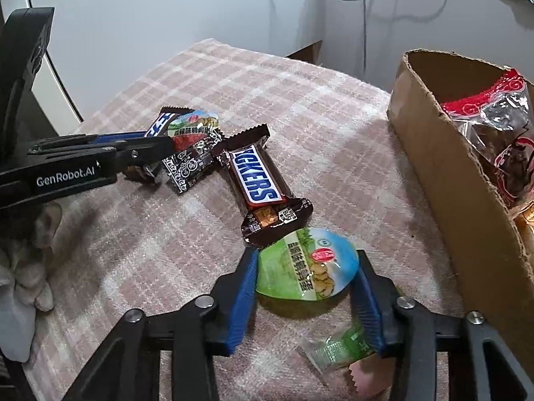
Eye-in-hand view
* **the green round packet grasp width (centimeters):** 5
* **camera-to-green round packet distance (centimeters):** 11
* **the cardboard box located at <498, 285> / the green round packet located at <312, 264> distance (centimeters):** 8
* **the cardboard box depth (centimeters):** 7
